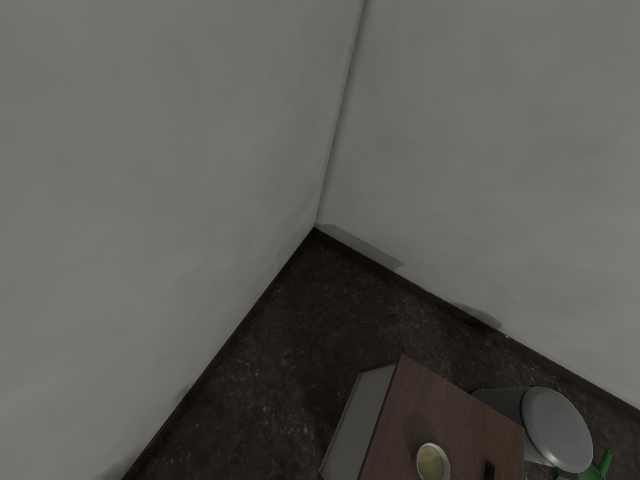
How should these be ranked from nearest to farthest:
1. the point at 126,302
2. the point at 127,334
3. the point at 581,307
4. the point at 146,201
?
the point at 146,201, the point at 126,302, the point at 127,334, the point at 581,307

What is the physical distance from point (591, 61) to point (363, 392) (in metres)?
1.128

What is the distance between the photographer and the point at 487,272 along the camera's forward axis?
1101 mm

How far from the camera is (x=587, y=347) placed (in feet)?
3.667

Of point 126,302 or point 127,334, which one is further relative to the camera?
point 127,334

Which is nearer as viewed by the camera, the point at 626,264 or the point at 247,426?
the point at 626,264

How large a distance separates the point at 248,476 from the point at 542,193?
1.457 m

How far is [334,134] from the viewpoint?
3.261ft

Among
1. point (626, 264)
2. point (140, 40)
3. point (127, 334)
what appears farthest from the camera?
point (626, 264)

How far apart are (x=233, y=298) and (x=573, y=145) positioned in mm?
1137

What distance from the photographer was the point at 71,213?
0.958 feet

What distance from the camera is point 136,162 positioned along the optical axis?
13.02 inches

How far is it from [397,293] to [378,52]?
1187 mm

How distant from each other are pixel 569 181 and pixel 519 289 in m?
0.554

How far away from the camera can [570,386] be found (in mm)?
1331

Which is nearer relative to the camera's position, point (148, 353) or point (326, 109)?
point (148, 353)

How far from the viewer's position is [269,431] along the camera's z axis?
1.036m

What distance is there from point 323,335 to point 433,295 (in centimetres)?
66.7

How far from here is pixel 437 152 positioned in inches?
33.15

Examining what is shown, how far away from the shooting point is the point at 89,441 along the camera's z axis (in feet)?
1.840

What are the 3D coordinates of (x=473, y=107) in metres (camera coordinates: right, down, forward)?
(0.440, -0.380, 0.704)

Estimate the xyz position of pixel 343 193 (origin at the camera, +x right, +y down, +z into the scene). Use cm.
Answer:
(11.5, -22.8, 120.2)

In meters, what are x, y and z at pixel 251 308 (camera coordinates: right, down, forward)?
(-0.337, 0.337, 1.207)
